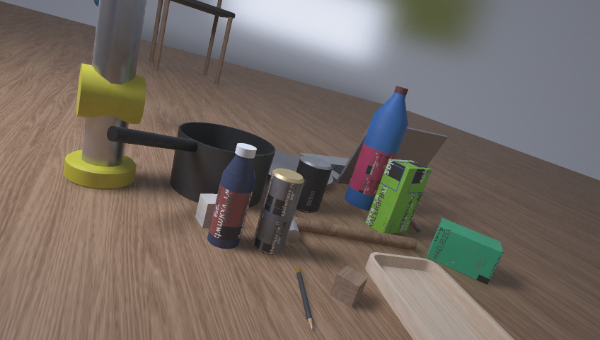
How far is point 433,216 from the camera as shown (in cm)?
102.2

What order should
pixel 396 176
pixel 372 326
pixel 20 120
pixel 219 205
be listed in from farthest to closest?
1. pixel 20 120
2. pixel 396 176
3. pixel 219 205
4. pixel 372 326

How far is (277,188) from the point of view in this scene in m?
0.55

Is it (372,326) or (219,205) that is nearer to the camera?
(372,326)

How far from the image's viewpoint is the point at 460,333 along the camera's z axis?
521 mm

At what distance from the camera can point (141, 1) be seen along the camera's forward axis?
56.7cm

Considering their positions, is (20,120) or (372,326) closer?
(372,326)

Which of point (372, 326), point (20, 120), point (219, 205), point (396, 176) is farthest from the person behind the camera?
point (20, 120)

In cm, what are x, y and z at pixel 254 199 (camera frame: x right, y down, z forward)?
(-9.3, 6.0, 72.9)

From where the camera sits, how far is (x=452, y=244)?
2.357 ft

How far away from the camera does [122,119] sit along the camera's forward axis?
619 millimetres

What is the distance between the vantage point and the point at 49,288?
0.39 m

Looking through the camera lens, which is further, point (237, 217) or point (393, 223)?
point (393, 223)

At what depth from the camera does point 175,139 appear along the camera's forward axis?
0.60m

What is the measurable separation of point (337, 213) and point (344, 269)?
30.6 centimetres

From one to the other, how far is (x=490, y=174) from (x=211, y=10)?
193.9cm

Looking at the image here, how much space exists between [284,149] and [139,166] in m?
0.58

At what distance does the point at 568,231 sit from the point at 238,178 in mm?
1358

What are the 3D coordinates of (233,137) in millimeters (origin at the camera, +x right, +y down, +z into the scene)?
(-157, -75, 838)

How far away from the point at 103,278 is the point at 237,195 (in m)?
0.20

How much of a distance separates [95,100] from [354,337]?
0.53 m

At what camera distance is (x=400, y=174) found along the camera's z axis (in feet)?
2.49

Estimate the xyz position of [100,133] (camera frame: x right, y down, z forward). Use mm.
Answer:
(-339, -62, 608)
